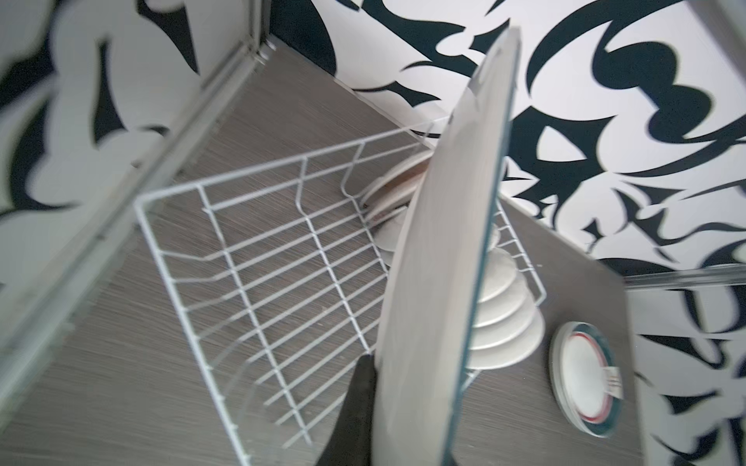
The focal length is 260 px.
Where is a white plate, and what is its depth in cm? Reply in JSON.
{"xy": [506, 355], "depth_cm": 31.3}
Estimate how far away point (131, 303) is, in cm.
29.6
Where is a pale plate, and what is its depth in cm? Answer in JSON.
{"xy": [490, 335], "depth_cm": 31.7}
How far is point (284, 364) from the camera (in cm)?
34.1
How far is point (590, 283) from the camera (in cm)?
70.0
